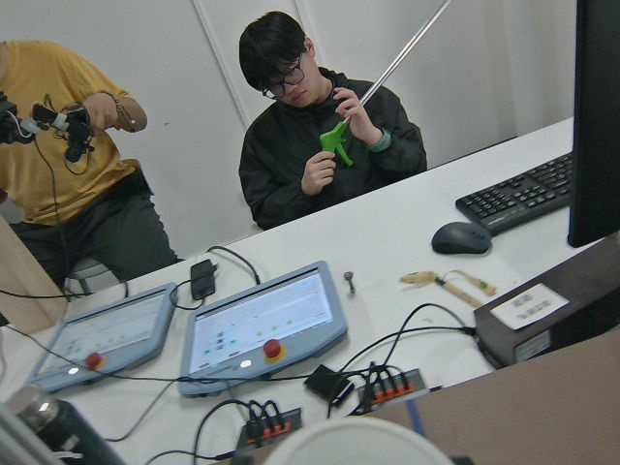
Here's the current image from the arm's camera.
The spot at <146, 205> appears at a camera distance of 146.0 centimetres.
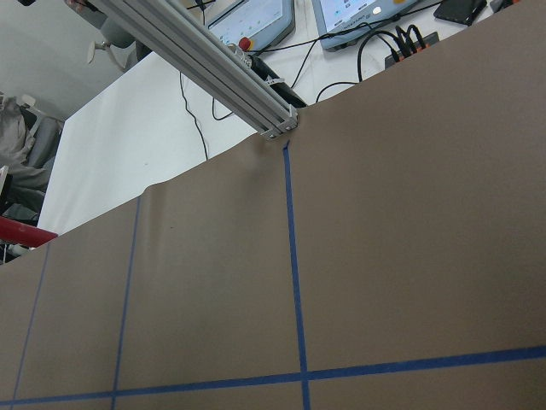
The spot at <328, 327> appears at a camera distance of 48.7 centimetres.
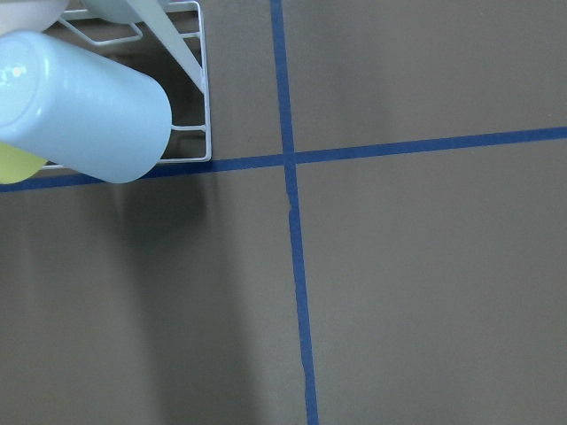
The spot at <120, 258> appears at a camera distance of 35.5 centimetres.
